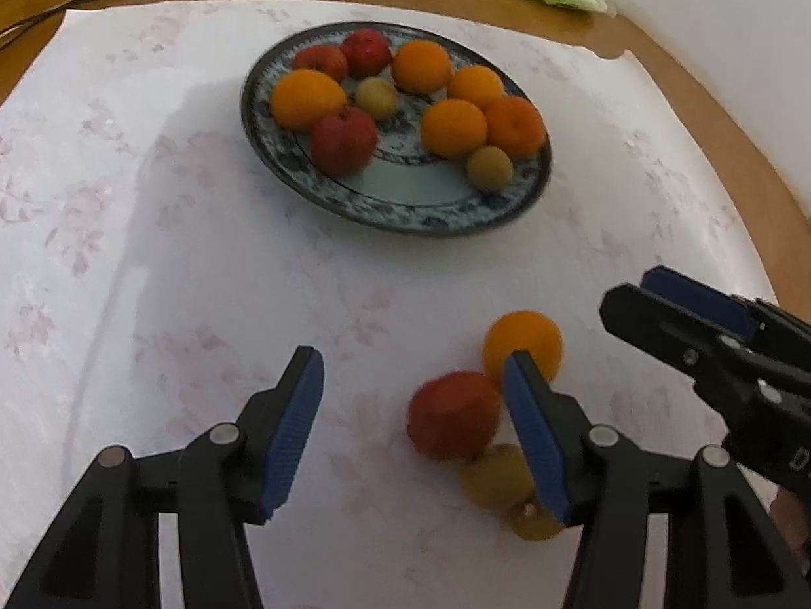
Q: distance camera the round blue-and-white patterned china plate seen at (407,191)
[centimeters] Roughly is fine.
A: Its depth is about 19 cm.
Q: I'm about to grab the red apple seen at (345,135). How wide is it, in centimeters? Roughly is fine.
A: About 3 cm across.
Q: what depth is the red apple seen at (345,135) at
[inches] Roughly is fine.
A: It's roughly 7 in from the lens.
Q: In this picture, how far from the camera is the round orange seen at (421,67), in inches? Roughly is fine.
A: It's roughly 8 in from the lens.
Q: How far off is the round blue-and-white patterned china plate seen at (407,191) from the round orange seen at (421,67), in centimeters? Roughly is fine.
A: They're about 8 cm apart.
